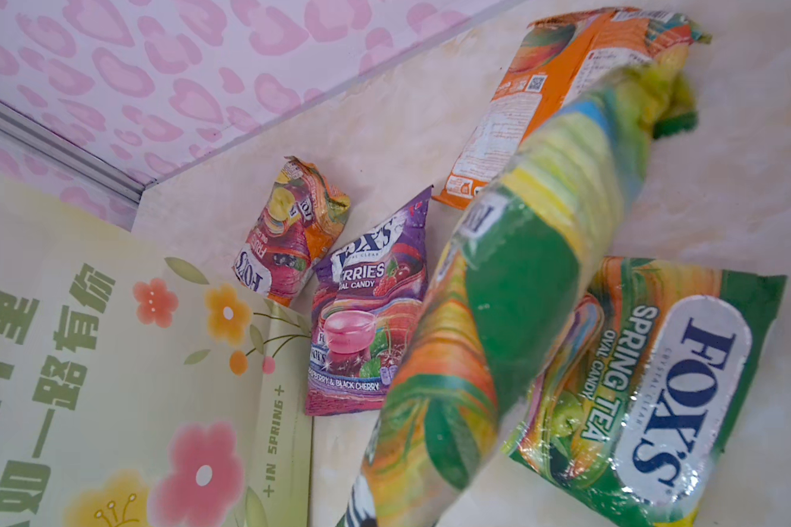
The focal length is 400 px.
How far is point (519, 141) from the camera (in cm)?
28.4
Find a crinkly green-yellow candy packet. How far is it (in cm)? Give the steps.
Pixel: (640, 389)
Opposite edges: (591, 507), (688, 264)
Apparent size = sqrt((688 - 591)^2 + (507 - 264)^2) = 262 px
True size: about 12.8 cm
Distance = focal length * true size / apparent size = 400 * 12.8 / 262 = 19.5 cm
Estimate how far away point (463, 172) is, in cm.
31.9
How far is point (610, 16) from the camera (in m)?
0.269
